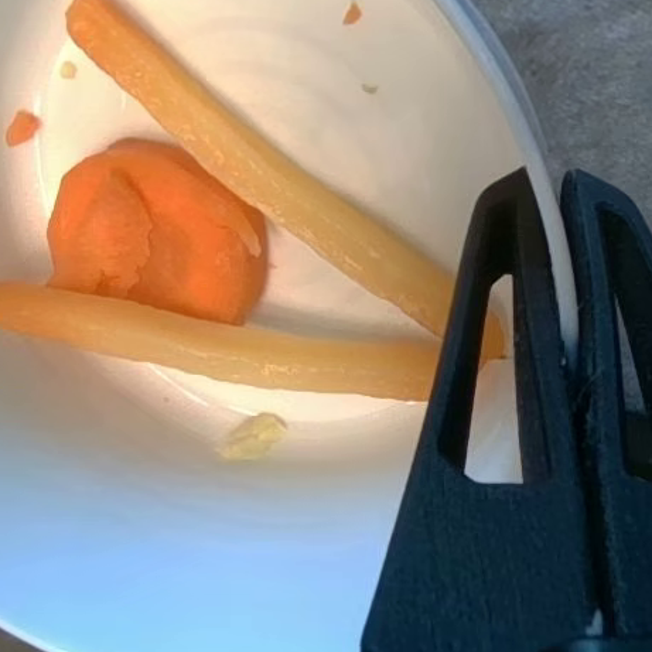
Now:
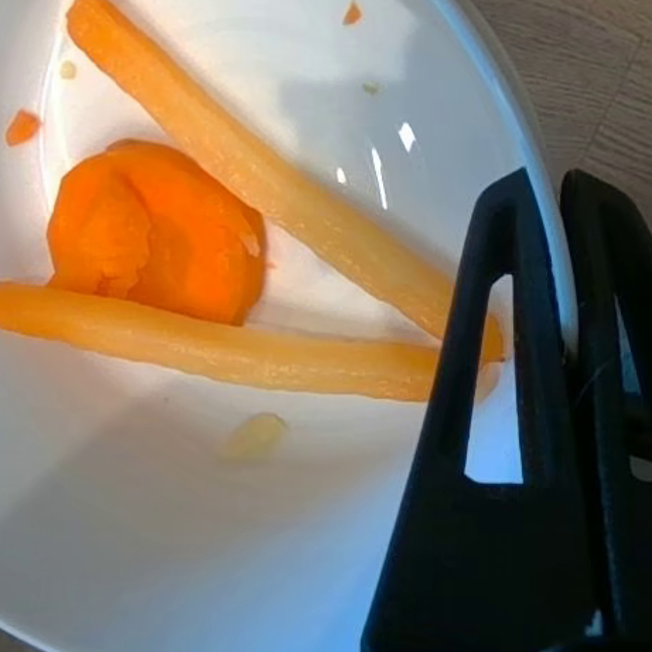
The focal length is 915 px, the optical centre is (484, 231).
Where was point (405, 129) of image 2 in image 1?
moved
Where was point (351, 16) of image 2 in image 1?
moved
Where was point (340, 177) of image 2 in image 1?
moved
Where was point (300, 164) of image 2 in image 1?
moved
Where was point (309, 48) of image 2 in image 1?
moved
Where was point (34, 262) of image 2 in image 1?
moved
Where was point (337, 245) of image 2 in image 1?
moved
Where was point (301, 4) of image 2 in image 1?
moved
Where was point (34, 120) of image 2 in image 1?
moved
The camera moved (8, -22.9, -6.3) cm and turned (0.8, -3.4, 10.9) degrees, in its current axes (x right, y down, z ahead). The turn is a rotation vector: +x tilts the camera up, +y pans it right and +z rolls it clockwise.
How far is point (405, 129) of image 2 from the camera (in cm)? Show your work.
In image 1: it moved, so can't triangulate
Depth ~ 13.9 cm
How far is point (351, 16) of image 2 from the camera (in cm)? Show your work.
In image 1: it moved, so can't triangulate
Depth ~ 13.6 cm
